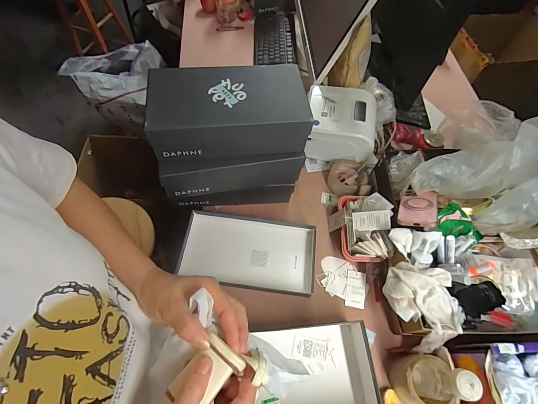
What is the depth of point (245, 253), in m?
0.66
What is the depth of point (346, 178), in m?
0.76
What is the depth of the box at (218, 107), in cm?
57.8
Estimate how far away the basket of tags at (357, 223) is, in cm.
67.6
